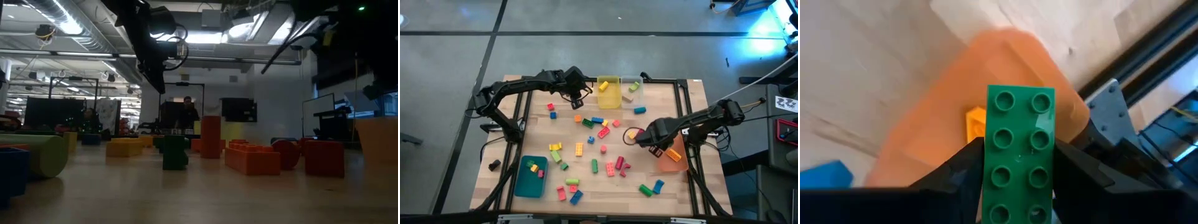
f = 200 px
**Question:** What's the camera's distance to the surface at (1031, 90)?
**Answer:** 9.1 cm

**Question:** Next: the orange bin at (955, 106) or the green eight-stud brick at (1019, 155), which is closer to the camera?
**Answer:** The green eight-stud brick

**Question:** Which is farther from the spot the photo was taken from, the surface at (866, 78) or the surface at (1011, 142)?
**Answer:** The surface at (866, 78)

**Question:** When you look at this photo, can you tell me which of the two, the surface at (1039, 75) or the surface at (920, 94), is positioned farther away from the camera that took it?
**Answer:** The surface at (1039, 75)

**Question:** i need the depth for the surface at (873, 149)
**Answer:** 21.4 cm

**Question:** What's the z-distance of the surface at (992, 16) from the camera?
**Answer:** 18.3 cm

